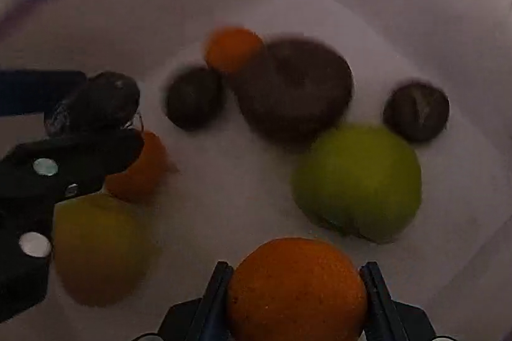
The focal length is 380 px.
If you put the green apple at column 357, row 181 next to the orange at column 295, row 293 on a table, which would be longer?
green apple
Moving the orange at column 295, row 293 horizontally to reach the dark fruit at column 416, row 110: right or left?
right
In the camera's frame, what displacement brings the green apple at column 357, row 181 to where the dark fruit at column 416, row 110 is? Give left/right, up/down and forward/back. In cm, please. Count right and up and forward as positive.
(+4.3, +4.1, +4.5)
If the green apple were slid to the orange at column 295, row 293, which way would it move in the image, down or up?
down
